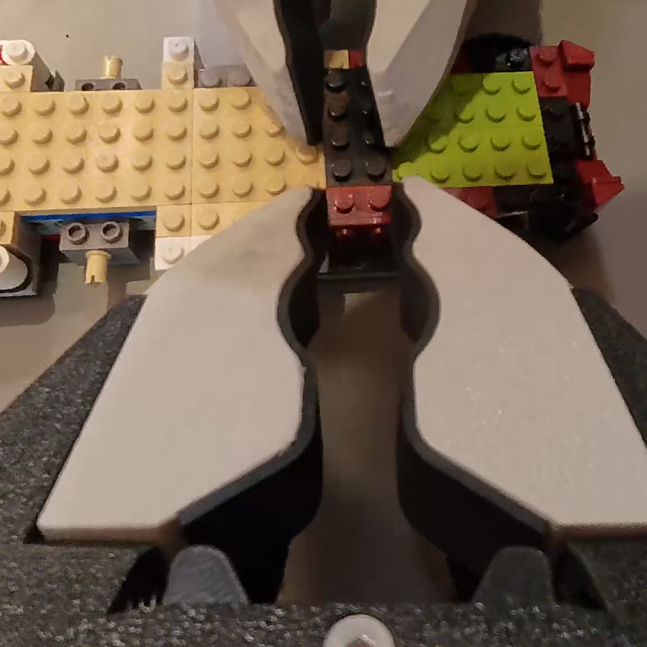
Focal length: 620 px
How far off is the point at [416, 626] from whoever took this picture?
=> about 2.2 in
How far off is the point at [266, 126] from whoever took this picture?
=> about 5.9 in
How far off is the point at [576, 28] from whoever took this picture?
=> about 7.0 in
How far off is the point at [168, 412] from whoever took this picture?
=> about 3.1 in
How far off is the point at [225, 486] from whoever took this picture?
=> about 2.8 in
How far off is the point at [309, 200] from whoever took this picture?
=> about 4.6 in
